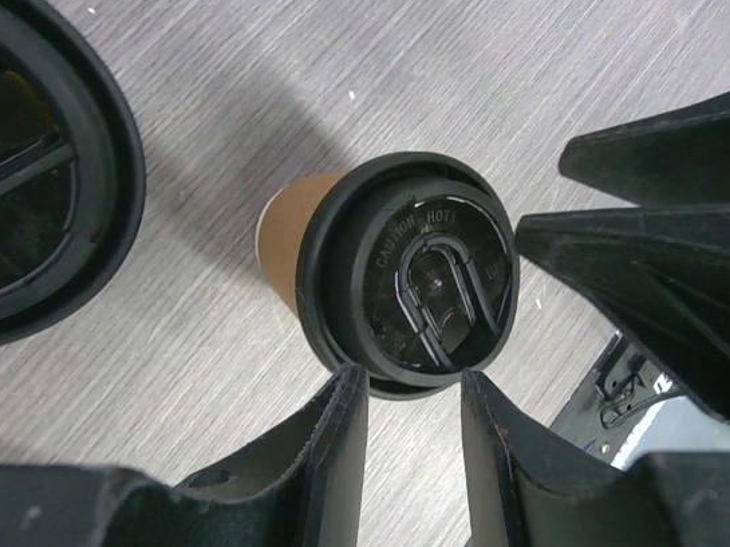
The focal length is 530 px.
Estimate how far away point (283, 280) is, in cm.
19.5
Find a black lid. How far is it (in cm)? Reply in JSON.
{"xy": [67, 142], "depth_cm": 11.3}
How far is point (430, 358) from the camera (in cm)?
18.5
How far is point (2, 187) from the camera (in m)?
0.110
